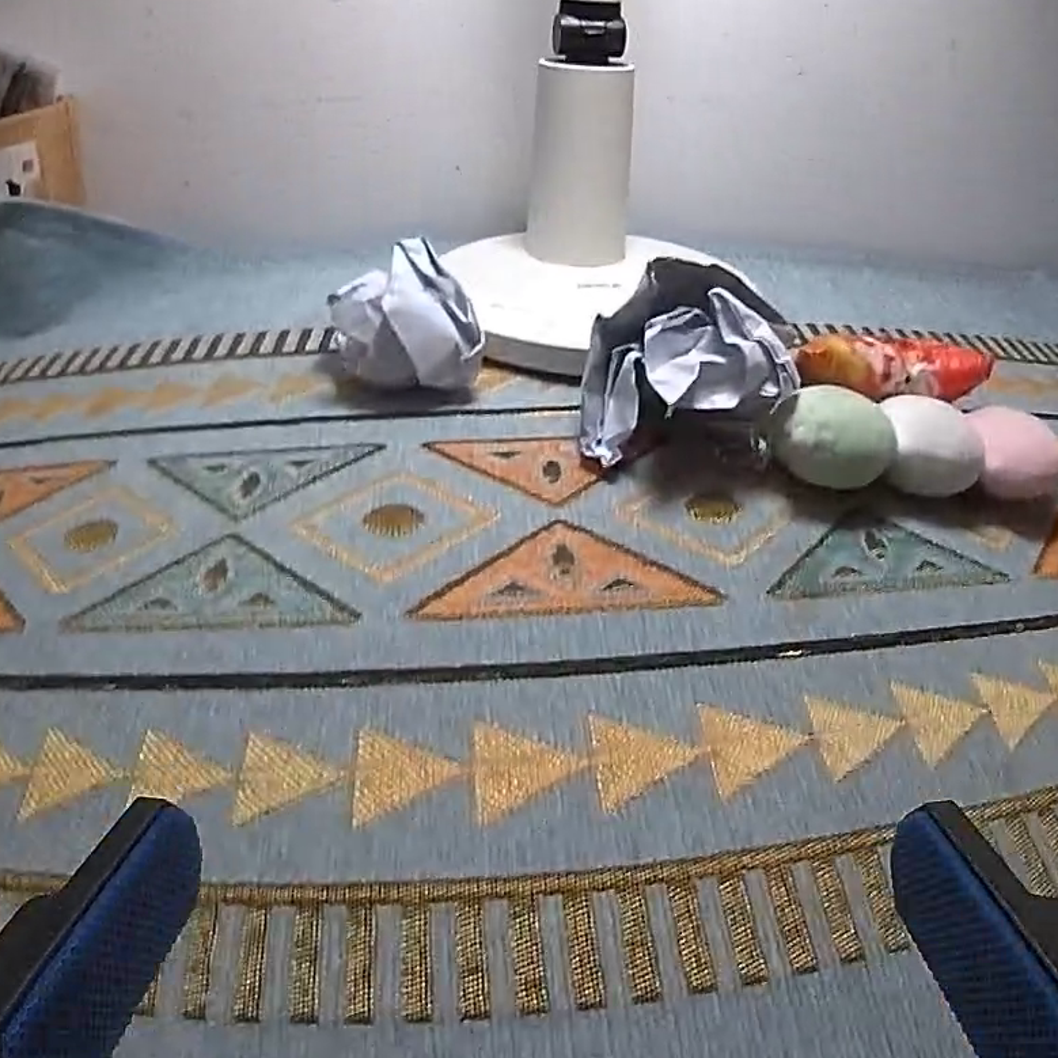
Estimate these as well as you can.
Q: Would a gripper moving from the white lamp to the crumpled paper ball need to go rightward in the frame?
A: No.
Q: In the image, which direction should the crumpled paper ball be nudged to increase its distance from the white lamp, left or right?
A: Left.
